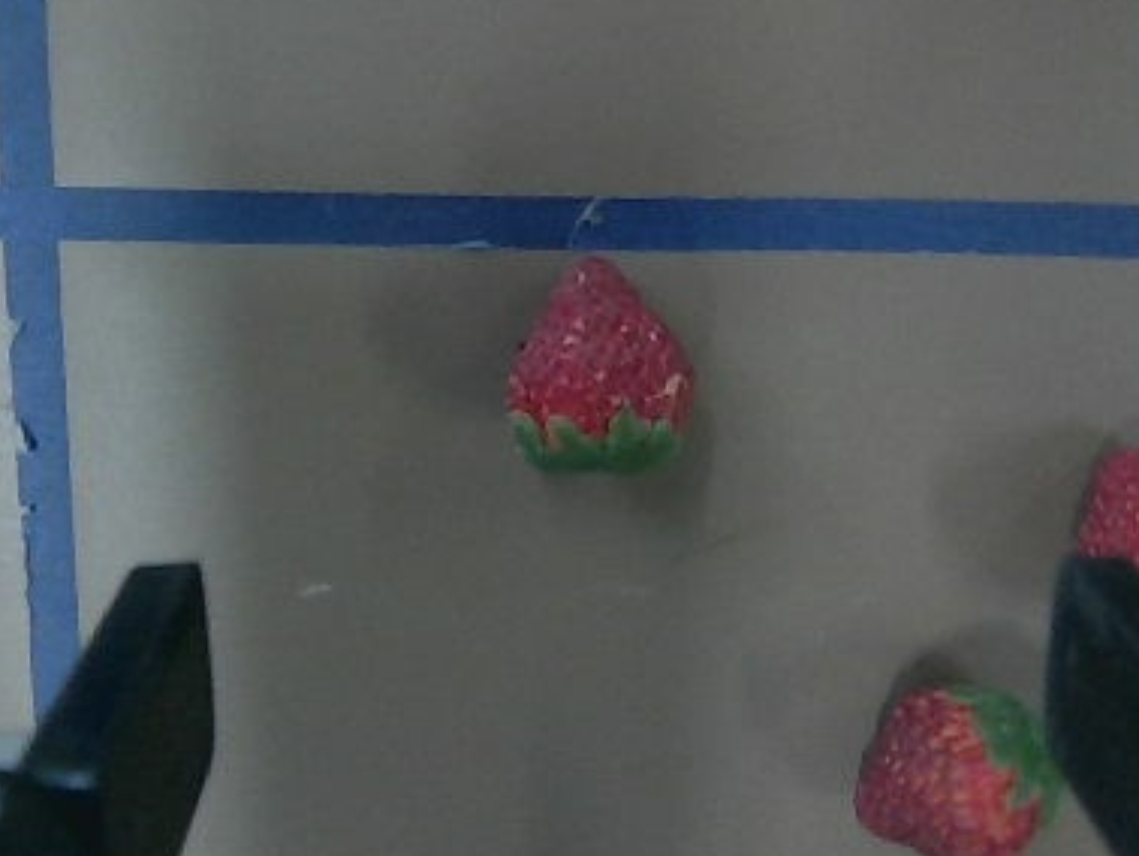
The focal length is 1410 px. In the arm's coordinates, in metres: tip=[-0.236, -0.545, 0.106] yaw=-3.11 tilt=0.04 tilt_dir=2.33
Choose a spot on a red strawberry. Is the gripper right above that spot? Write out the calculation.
Red strawberry: pixel (604, 381)
Where the gripper would land: (594, 402)
Offset right in the image: about 0.002 m
Offset up in the image: about 0.003 m
Image right, in the arm's axes = (cos(yaw), sin(yaw)) = (cos(-3.11), sin(-3.11)) = (-1.000, -0.032)
Image up, in the arm's axes = (-sin(yaw), cos(yaw)) = (0.032, -1.000)
Move = offset right * image right + offset up * image up = 0.002 * (-1.000, -0.032) + 0.003 * (0.032, -1.000) = (-0.002, -0.003) m
Goal = tip + move = (-0.236, -0.545) + (-0.002, -0.003) = (-0.238, -0.548) m
Length of the move = sqrt((-0.002)^2 + (-0.003)^2) = 0.004 m
Lined up (within 0.02 m)? 0.004 < 0.02, so yes
